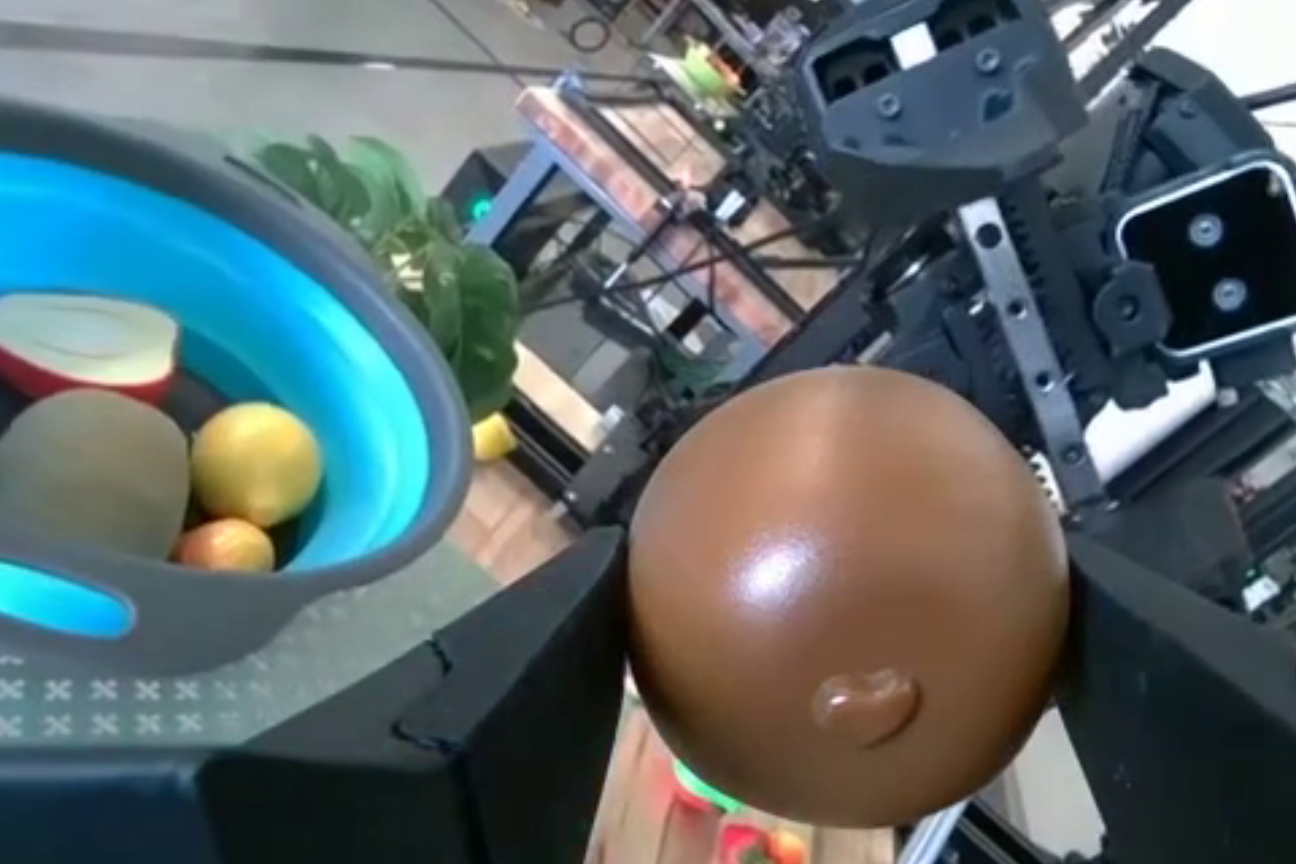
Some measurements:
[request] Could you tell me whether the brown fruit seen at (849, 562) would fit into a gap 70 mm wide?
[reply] yes
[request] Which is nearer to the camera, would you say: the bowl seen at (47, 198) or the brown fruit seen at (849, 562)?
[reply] Closer: the brown fruit
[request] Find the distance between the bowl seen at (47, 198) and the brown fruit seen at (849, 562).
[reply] It's about 33.5 cm.
